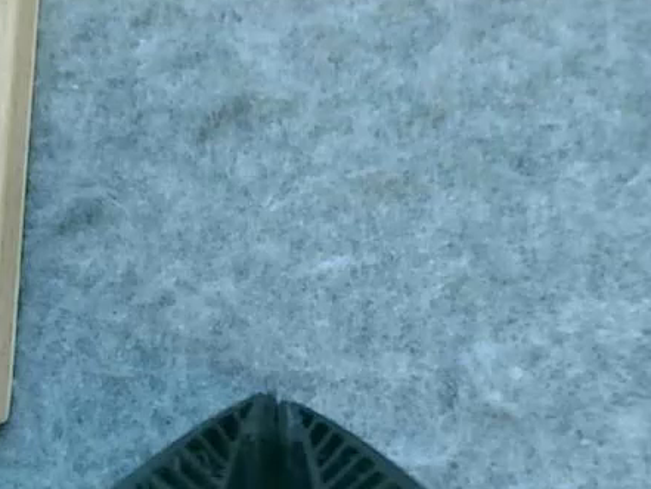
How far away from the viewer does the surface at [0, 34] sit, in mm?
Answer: Around 169 millimeters.
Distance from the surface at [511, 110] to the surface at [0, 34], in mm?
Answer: Roughly 126 millimeters in a straight line.
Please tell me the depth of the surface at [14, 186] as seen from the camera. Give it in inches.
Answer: 6.3 inches.
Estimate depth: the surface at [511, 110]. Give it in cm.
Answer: That's 15.5 centimeters.
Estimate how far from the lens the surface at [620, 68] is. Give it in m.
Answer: 0.154 meters or so.
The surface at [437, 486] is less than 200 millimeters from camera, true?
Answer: yep
